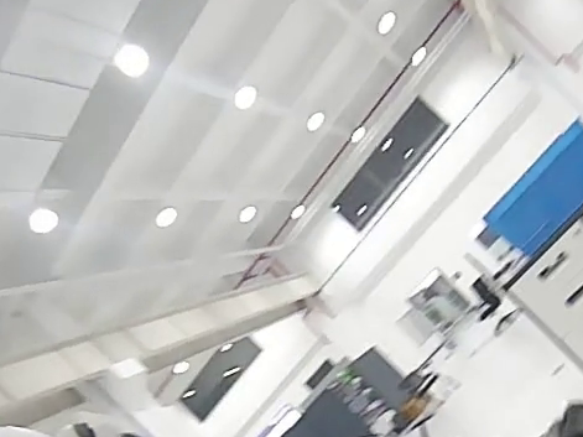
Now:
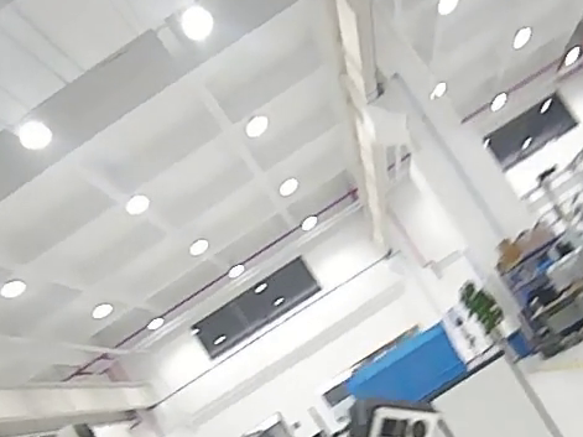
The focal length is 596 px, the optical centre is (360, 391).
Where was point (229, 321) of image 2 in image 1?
[365, 188]
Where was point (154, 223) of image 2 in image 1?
[267, 110]
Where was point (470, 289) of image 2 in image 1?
out of view
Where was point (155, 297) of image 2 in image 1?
[290, 186]
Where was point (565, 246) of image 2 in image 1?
out of view
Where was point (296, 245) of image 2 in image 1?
[411, 86]
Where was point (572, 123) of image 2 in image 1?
out of view
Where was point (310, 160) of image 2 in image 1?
out of view
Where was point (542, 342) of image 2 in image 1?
out of view
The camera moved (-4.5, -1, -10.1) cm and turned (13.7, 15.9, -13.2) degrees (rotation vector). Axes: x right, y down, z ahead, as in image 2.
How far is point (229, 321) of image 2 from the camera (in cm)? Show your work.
In image 1: (365, 188)
Lens distortion: small
With the camera's turn undone = (365, 188) rotated by (-13.7, -15.9, 13.2) degrees = (230, 321)
Parallax in x = 230 - 229 = 1 px, too small to triangulate
Depth ≈ 724.1 cm
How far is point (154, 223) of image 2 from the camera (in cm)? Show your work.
In image 1: (267, 110)
Lens distortion: small
With the camera's turn undone = (267, 110) rotated by (-13.7, -15.9, 13.2) degrees = (154, 224)
Parallax in y = 224 - 223 = 1 px, too small to triangulate
Depth ≈ 603.9 cm
